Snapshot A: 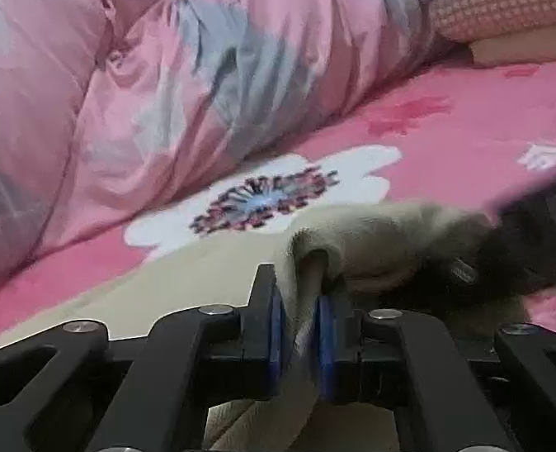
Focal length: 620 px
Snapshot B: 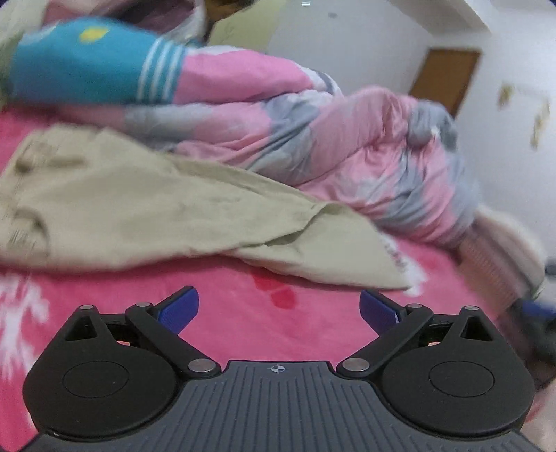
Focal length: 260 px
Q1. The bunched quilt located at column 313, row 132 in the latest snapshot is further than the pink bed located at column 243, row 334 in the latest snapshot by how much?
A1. 10.2 inches

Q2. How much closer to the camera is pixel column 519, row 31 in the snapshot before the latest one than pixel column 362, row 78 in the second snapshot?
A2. 60.2 inches

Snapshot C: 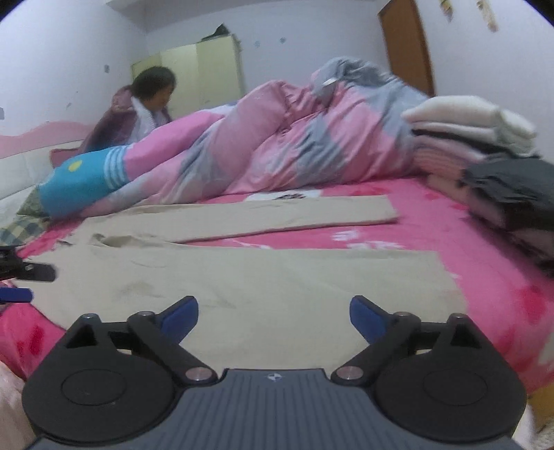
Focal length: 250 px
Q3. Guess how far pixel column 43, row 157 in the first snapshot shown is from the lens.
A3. 22.6 inches

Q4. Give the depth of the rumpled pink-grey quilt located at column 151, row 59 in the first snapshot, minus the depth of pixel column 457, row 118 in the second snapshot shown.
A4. -38.3 inches

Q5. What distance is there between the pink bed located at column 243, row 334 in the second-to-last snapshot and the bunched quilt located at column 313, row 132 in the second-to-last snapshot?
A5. 16.3 inches

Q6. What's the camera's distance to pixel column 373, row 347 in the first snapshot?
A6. 4.3 inches

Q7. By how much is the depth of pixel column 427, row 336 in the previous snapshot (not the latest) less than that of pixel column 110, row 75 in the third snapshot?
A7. 57.5 inches

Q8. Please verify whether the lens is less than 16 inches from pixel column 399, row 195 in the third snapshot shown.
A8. No

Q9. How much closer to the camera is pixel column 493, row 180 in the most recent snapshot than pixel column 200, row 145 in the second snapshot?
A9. 7.3 inches

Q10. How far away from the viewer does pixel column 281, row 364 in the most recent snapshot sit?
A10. 7.0 inches

